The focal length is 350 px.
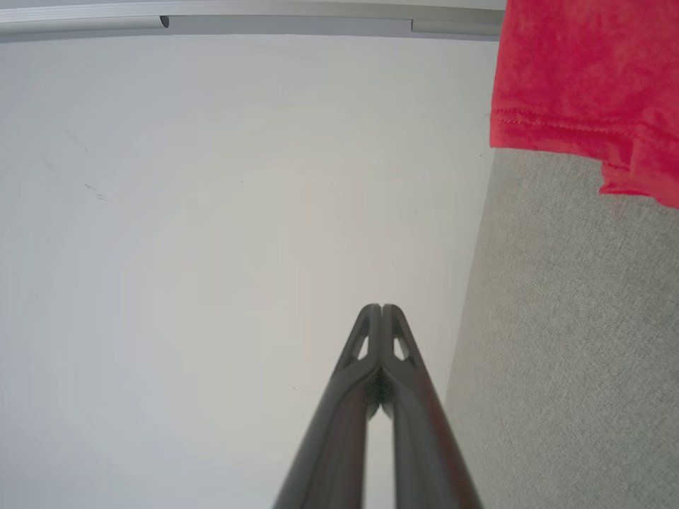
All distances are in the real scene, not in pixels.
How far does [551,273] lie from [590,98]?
125 mm

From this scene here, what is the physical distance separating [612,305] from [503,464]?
0.22 metres

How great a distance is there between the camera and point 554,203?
0.22 m

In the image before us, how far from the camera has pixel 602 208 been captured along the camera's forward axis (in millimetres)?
174

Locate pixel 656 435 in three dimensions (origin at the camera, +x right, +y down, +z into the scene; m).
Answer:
(0.144, 0.083, 0.141)

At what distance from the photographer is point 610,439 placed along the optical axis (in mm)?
169

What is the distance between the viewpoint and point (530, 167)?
0.853ft

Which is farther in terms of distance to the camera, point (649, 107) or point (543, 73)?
point (543, 73)

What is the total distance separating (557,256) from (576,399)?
0.09 m

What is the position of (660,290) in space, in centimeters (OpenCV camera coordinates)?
(14.2, 1.6, 13.8)

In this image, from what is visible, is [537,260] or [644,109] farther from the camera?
[537,260]

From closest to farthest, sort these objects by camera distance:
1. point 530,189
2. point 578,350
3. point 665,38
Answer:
1. point 665,38
2. point 578,350
3. point 530,189

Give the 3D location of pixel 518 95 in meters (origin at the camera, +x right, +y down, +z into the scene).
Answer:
(0.086, -0.077, 0.159)

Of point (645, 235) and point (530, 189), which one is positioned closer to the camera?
point (645, 235)

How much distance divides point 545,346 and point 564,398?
0.04 meters

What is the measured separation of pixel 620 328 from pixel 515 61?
0.470 ft

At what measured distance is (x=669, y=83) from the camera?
0.348 feet

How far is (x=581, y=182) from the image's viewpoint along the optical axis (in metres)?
0.20

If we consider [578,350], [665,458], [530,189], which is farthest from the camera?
[530,189]

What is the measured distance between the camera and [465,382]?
0.42 metres

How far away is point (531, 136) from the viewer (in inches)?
6.18

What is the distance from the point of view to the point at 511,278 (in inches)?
11.39
